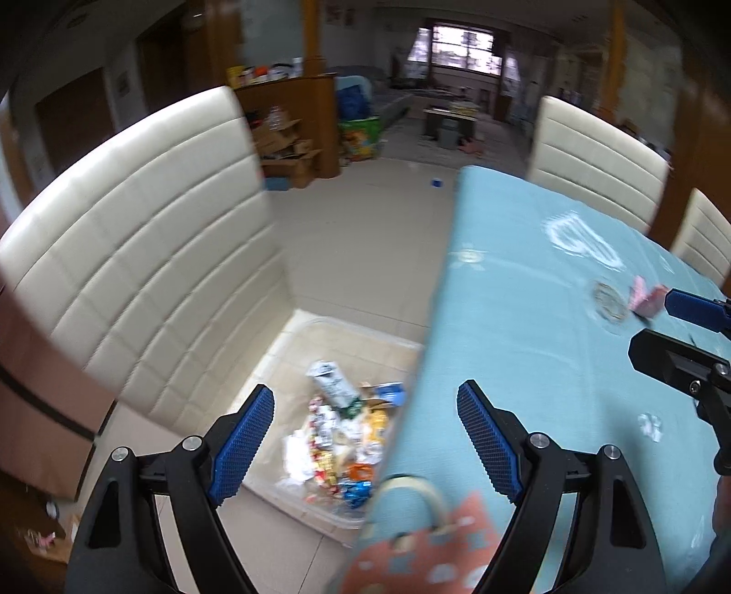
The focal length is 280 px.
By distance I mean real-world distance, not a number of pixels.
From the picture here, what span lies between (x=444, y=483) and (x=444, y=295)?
0.18 meters

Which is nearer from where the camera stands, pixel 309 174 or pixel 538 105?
pixel 309 174

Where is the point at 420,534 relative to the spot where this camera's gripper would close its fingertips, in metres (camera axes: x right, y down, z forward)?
(0.036, 0.112, 0.008)

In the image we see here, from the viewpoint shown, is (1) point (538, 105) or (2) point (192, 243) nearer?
(2) point (192, 243)

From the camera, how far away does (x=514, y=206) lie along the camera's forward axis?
0.39 m

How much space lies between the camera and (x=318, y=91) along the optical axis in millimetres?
1515

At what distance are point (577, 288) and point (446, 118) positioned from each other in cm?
306.2

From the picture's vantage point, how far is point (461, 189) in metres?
0.44

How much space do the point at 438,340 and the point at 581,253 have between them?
0.948ft

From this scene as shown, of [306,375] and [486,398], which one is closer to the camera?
[486,398]

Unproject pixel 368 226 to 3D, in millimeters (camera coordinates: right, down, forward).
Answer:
(15, -504, 1635)

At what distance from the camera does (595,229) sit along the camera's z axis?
0.37 metres

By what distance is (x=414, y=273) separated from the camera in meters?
1.38

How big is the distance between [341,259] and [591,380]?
4.377 ft

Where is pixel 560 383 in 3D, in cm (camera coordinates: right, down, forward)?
(17.5, 6.6, 20.3)

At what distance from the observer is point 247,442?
8.5 centimetres

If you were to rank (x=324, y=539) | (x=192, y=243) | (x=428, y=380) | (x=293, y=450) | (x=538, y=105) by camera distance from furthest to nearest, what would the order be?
1. (x=538, y=105)
2. (x=324, y=539)
3. (x=293, y=450)
4. (x=192, y=243)
5. (x=428, y=380)

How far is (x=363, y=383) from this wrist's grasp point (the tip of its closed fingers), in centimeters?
37.6

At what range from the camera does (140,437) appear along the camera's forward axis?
0.73m

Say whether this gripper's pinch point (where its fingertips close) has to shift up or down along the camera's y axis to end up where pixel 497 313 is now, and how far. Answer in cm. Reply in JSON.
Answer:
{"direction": "up", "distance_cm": 3.2}

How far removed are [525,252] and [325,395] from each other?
1.228 ft

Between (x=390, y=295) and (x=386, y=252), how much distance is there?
301mm

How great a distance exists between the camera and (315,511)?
25.1 centimetres

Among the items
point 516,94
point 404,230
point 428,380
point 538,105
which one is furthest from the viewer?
point 516,94

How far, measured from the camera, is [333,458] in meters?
0.40

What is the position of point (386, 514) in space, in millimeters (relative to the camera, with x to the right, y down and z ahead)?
(14, 139, 154)

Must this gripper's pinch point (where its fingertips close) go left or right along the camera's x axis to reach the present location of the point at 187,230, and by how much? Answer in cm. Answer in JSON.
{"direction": "left", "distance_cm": 23.9}
